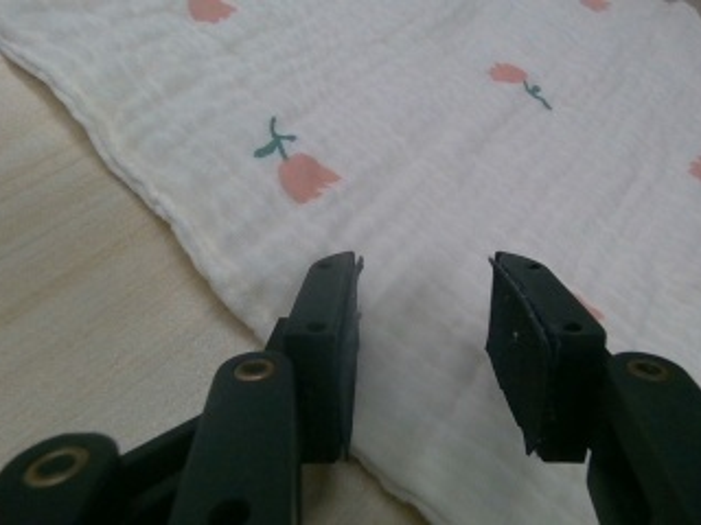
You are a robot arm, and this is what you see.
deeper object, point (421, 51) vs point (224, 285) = Point (421, 51).
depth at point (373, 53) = 6.9 inches.
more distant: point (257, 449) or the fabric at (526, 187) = The fabric at (526, 187).
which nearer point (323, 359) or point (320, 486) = Point (323, 359).
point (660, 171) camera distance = 7.0 inches.
